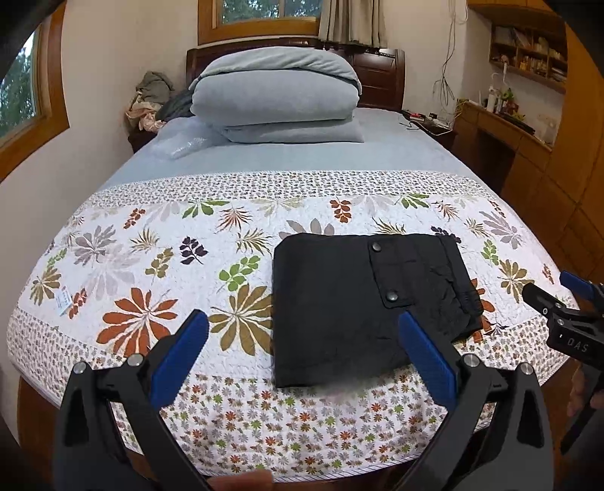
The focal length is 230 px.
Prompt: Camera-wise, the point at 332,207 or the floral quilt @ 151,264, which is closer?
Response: The floral quilt @ 151,264, I think.

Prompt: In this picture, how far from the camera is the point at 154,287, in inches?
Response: I'd estimate 15.0 inches.

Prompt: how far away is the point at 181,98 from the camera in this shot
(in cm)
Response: The point at 181,98 sits about 130.0 centimeters away.

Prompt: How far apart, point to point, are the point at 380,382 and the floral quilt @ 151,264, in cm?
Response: It's about 48.7 centimeters.

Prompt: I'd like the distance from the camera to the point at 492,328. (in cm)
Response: 31.2 centimeters or so.

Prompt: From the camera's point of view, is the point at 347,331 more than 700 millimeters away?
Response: No

